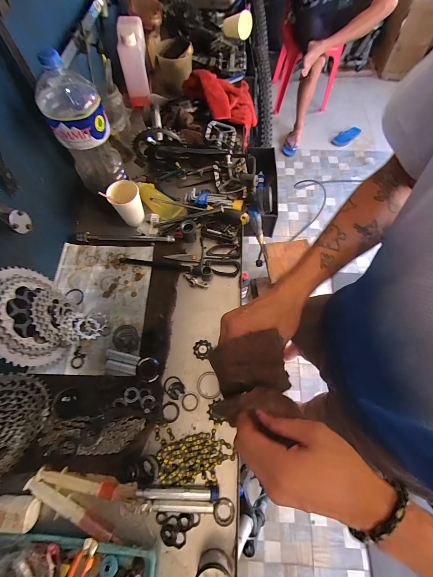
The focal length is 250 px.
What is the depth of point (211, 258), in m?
0.587
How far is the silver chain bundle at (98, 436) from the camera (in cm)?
45.2
